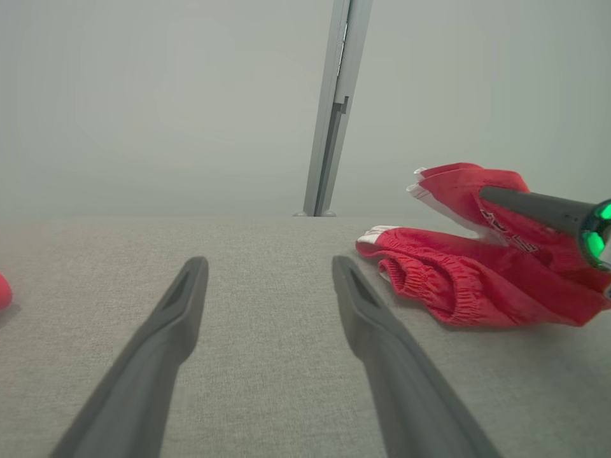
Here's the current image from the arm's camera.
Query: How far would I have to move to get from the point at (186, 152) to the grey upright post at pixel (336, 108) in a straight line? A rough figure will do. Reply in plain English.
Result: It's about 322 mm.
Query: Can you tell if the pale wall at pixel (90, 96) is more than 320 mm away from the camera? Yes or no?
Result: Yes.
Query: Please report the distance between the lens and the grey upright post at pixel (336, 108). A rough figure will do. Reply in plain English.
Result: That's 669 mm.
